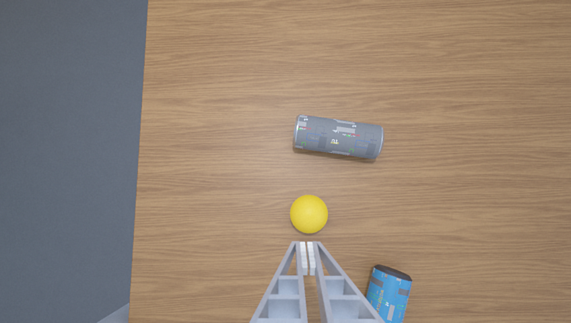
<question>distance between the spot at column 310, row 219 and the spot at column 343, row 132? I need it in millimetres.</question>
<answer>134</answer>
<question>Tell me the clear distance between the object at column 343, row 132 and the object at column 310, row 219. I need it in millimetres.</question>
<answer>70</answer>
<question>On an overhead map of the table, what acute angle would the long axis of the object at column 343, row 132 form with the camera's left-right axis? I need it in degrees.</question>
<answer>9</answer>
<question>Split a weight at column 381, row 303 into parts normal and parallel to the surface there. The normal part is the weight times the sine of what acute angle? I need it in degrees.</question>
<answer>58</answer>
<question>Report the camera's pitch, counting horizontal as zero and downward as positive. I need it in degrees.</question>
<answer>81</answer>
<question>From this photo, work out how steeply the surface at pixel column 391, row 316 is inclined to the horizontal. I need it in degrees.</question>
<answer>3</answer>
